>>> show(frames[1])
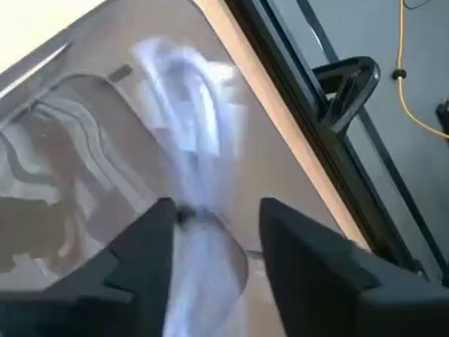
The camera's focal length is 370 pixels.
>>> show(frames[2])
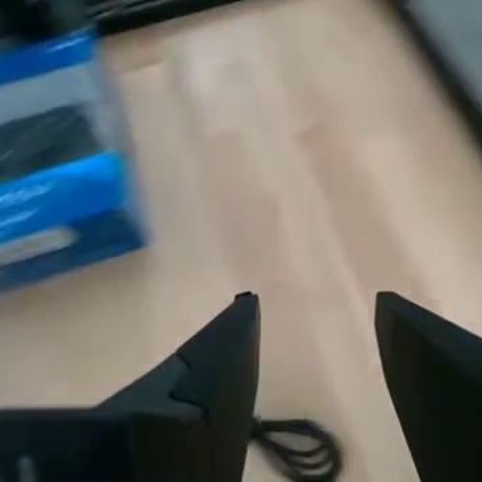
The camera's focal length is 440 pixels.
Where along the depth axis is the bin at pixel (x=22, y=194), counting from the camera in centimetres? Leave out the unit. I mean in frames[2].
29.9
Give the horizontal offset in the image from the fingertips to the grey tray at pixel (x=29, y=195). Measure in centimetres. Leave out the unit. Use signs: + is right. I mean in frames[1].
-8.2
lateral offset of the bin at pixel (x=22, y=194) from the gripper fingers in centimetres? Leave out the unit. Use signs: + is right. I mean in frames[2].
-19.1
